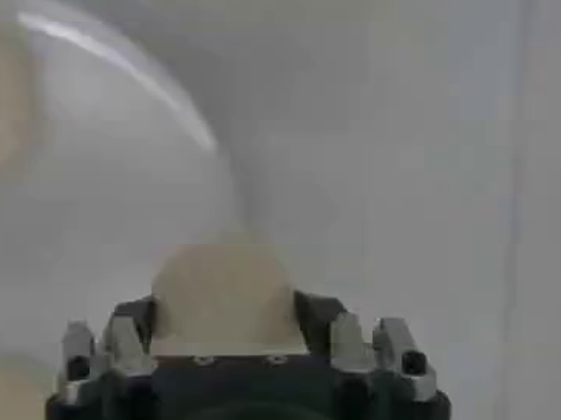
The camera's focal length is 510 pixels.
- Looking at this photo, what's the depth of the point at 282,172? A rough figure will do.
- approx. 14 inches
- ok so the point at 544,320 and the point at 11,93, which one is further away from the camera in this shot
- the point at 544,320
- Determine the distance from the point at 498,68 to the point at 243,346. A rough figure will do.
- approx. 14 inches
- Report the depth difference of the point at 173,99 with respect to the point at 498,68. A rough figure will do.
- approx. -6 inches
